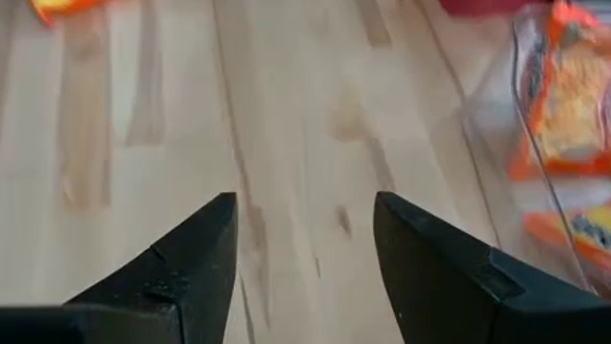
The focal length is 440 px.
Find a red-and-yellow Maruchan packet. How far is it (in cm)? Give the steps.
Location: (591, 80)
Endpoints: (567, 172), (608, 26)
Size in the image = sqrt((608 - 567)^2 + (172 - 26)^2) = 152 px
Physical size: about 11.7 cm
Depth = focal length * physical size / size in the image = 440 * 11.7 / 152 = 33.9 cm
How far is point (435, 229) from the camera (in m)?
0.08
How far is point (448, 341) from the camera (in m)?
0.07
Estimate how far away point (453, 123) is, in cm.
38.7
